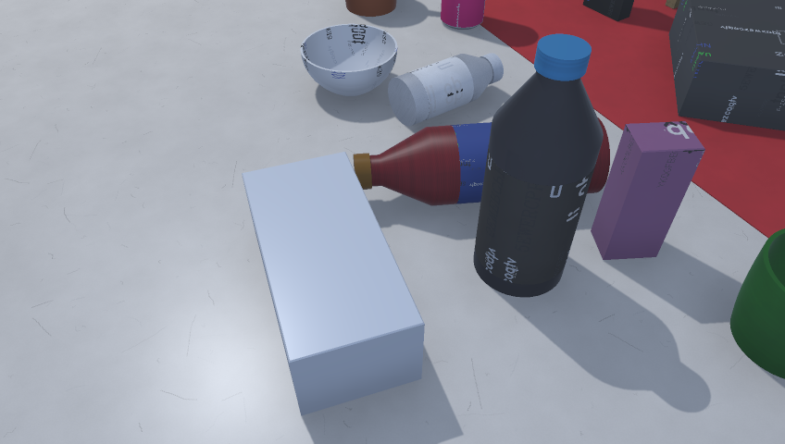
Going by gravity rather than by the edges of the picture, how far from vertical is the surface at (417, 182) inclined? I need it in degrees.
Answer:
11 deg
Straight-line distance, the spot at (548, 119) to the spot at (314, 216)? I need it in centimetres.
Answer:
16.9 cm
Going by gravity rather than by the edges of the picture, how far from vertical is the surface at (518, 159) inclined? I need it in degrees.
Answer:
1 deg
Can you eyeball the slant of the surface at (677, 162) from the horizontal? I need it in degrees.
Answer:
90 deg
